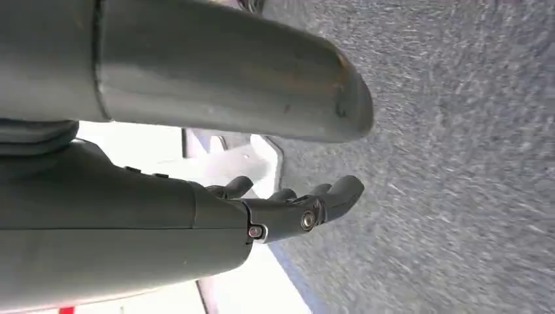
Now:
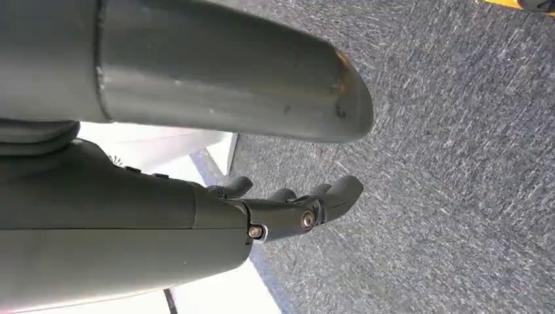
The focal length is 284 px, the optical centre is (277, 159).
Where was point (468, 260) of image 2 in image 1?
out of view
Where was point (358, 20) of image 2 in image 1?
[393, 36]
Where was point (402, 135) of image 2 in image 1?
[463, 145]
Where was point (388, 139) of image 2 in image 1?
[447, 152]
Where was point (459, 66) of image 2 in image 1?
[522, 58]
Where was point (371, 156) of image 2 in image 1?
[429, 173]
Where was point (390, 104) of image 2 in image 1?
[443, 114]
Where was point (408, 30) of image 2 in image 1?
[451, 34]
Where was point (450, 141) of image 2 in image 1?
[527, 144]
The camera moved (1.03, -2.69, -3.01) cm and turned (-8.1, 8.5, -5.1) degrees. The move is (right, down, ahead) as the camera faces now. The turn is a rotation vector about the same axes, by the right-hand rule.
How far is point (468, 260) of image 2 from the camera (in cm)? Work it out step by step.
Match in image 1: out of view, so can't triangulate
Estimated depth: about 55.7 cm
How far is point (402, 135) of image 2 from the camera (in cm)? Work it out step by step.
Match in image 1: (463, 145)
Lens distortion: small
Without the rotation = (463, 145) rotated by (8.1, -8.5, 5.1) degrees = (412, 121)
Parallax in y = 121 - 135 = -14 px
Pixels from centre = 121 - 159 = -38 px
Depth = (focal length * move down - pixels from centre * move ahead) / parallax = (284 * (-2.69) - (-38) * (-3.01)) / (-14) = (-763.96 - 114.38) / (-14) = -878.34 / (-14) = 62.7 cm
